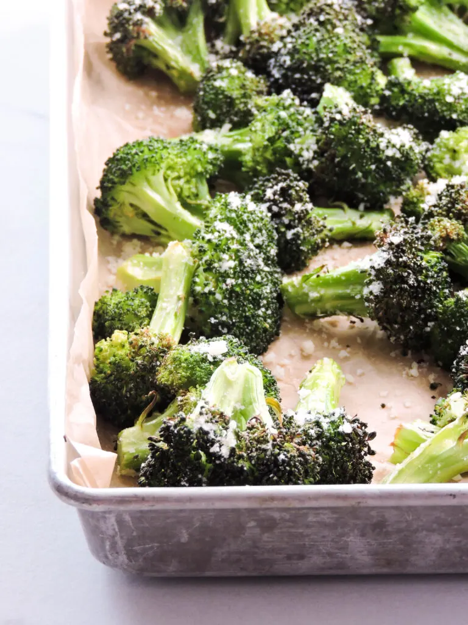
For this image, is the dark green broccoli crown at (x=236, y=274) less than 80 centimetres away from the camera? yes
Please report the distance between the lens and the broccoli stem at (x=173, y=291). 42.3 centimetres
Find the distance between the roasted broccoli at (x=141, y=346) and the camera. 40.2 centimetres
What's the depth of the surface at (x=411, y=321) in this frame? 43.2 centimetres
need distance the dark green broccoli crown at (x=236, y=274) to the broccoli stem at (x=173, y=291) 2.2 centimetres
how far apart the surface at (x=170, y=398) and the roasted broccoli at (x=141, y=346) 1.9 centimetres
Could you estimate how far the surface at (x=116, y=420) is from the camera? 40.4 centimetres
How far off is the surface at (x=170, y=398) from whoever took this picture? 39.8 centimetres
